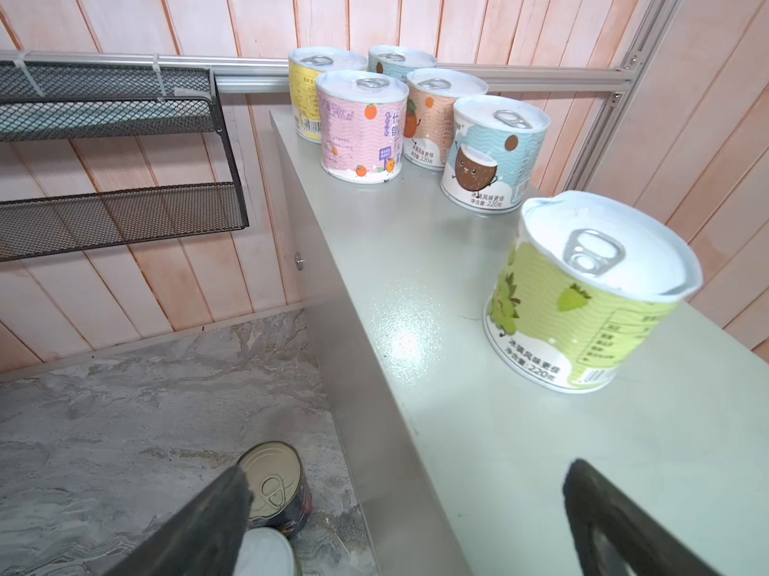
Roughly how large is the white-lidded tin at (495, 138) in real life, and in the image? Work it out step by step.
Actual size ≈ 9.4 cm
Edge pixels: (479, 211), (505, 98)
Size in pixels = sqrt((505 - 479)^2 + (211 - 98)^2) = 116 px
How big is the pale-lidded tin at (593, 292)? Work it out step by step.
Actual size ≈ 9.3 cm
Edge pixels: (558, 390), (626, 205)
Size in pixels = sqrt((626 - 558)^2 + (390 - 205)^2) = 197 px
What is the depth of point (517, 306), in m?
0.15
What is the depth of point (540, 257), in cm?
13.2
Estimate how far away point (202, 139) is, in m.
0.45
